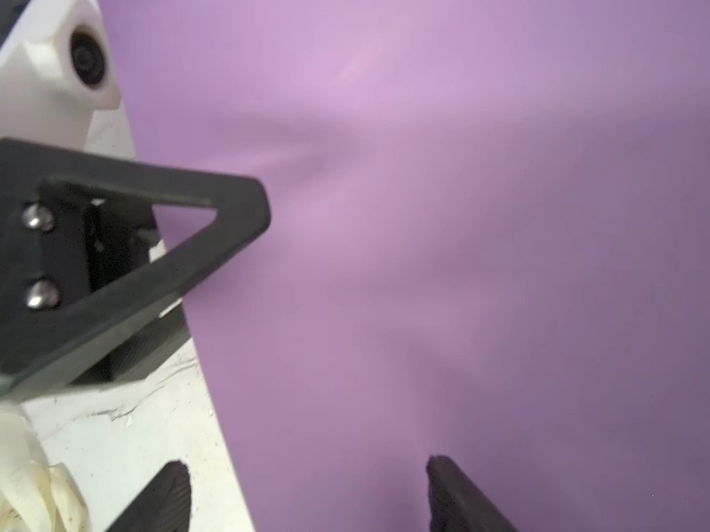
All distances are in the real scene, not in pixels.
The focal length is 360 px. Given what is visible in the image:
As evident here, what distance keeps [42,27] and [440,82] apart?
0.472 feet

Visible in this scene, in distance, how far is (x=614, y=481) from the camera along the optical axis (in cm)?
12.6

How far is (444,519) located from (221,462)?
14.3 cm

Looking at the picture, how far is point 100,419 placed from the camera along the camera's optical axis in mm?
227

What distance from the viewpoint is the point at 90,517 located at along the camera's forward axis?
0.227 metres

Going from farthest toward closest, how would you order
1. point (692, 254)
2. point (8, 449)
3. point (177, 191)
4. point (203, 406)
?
point (8, 449), point (203, 406), point (692, 254), point (177, 191)

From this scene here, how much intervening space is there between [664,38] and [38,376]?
0.195 meters

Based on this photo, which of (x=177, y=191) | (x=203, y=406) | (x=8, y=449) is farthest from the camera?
(x=8, y=449)

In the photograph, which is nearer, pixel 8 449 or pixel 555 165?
pixel 555 165

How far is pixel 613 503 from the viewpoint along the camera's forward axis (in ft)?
0.412

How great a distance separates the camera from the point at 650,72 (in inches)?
4.85

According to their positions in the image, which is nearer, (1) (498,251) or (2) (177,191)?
(2) (177,191)

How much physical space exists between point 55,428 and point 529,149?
355 millimetres

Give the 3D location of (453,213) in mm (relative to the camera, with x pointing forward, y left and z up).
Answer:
(139, -35, 18)

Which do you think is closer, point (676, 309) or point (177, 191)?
point (177, 191)

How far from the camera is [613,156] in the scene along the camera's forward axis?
0.414ft

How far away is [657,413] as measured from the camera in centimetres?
12.3

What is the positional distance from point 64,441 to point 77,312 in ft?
0.832

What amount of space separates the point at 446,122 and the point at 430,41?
3.0 cm

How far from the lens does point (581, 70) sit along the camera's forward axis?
0.423ft

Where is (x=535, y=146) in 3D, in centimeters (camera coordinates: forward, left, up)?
(13.2, -6.0, 3.8)

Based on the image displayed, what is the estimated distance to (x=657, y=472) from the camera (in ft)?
0.403

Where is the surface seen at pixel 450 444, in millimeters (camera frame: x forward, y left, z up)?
(141, -35, -64)
